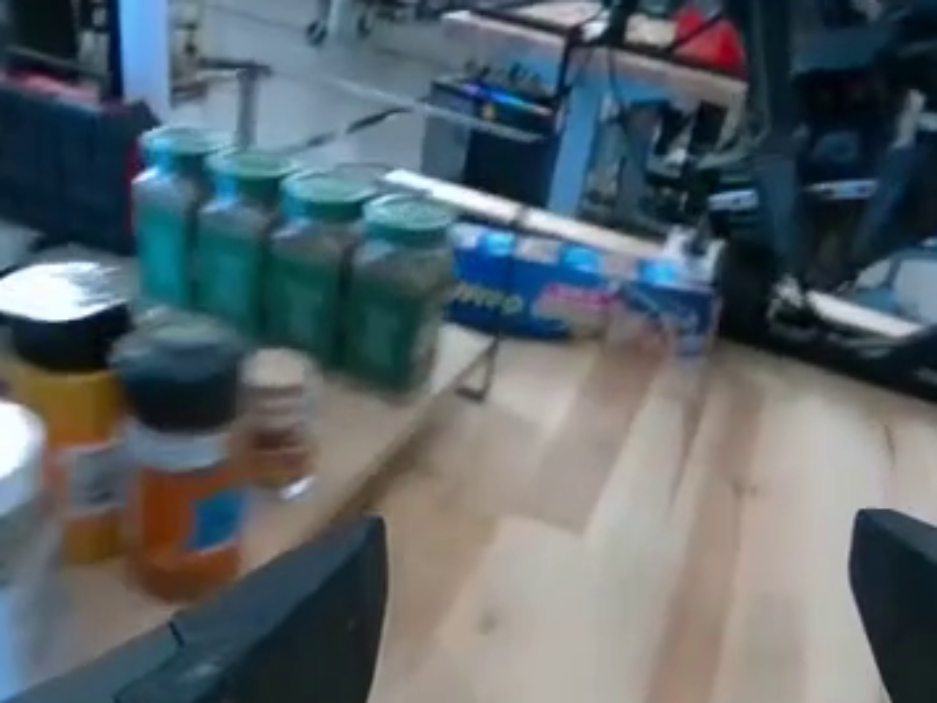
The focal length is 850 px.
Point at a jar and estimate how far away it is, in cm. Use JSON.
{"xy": [405, 258], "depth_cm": 43.2}
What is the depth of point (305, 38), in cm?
433.1
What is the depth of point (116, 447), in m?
0.314
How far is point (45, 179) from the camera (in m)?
2.385
